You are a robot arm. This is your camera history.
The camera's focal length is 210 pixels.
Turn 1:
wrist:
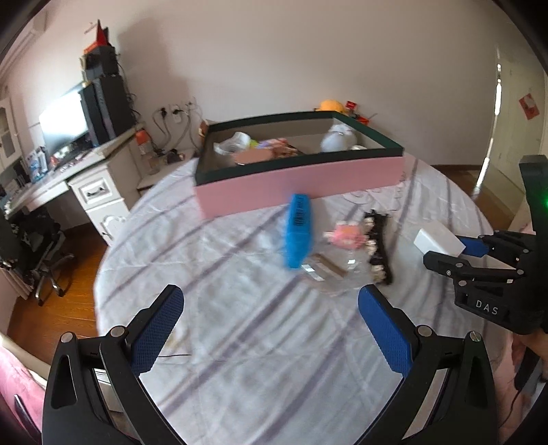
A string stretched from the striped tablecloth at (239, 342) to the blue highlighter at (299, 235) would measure 0.102 meters.
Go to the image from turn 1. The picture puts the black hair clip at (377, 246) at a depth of 0.175 meters.
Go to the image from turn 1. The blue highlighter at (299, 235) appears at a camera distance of 0.184 meters.
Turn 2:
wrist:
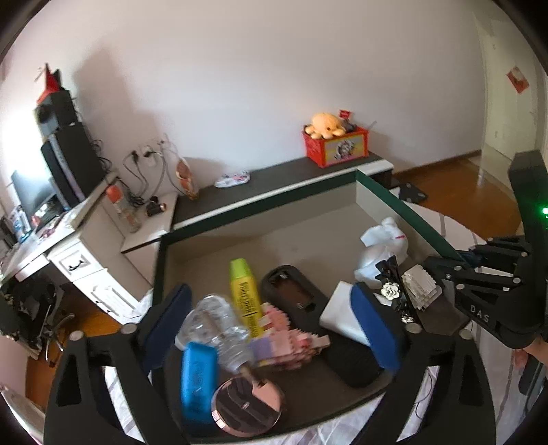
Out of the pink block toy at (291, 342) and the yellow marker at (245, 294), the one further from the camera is the yellow marker.
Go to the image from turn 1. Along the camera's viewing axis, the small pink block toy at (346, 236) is 0.182 meters out.
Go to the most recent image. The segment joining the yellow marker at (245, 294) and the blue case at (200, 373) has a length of 0.104 meters.
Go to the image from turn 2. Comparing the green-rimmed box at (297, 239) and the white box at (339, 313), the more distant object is the green-rimmed box.
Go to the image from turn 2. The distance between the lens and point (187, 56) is 0.727 meters.
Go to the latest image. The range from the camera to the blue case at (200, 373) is 0.100 meters.
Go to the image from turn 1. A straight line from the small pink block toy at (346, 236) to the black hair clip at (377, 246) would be 0.031 meters long.
